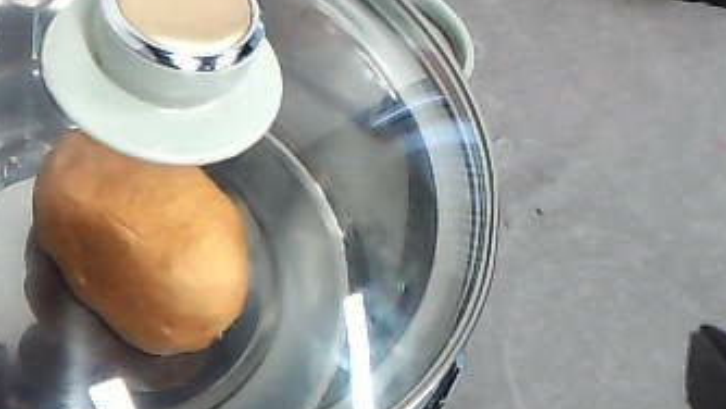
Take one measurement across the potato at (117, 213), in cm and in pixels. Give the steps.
Real span ≈ 8.8 cm
Edge pixels: (50, 153), (235, 319)
Span in pixels = √((235 - 50)² + (319 - 153)²) = 249 px
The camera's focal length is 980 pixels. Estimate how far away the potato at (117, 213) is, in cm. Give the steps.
Distance = focal length · real span / span in pixels = 980 · 8.8 / 249 = 34.6 cm
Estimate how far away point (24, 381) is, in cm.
36.1
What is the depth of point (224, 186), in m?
0.432
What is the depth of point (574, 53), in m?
0.643
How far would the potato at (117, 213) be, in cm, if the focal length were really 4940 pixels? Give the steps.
Distance = focal length · real span / span in pixels = 4940 · 8.8 / 249 = 174.6 cm
